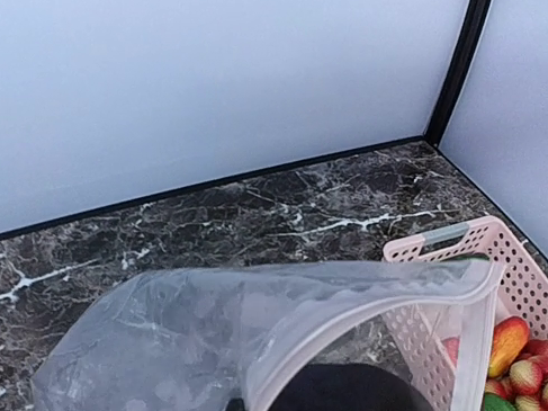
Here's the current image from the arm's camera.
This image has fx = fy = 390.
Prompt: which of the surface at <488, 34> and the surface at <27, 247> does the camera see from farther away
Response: Of the surface at <488, 34> and the surface at <27, 247>, the one with the larger depth is the surface at <488, 34>.

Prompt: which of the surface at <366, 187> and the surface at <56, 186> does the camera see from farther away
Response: Of the surface at <366, 187> and the surface at <56, 186>, the one with the larger depth is the surface at <366, 187>.

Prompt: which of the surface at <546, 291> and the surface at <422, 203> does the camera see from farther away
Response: Of the surface at <546, 291> and the surface at <422, 203>, the one with the larger depth is the surface at <422, 203>.

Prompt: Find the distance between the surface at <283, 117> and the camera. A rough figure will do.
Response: The surface at <283, 117> has a depth from the camera of 59 cm.

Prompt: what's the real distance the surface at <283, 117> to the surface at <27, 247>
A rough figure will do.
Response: Going straight from the surface at <283, 117> to the surface at <27, 247> covers 42 cm.

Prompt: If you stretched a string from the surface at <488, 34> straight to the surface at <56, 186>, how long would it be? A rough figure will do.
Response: As the crow flies, the surface at <488, 34> to the surface at <56, 186> is 79 cm.

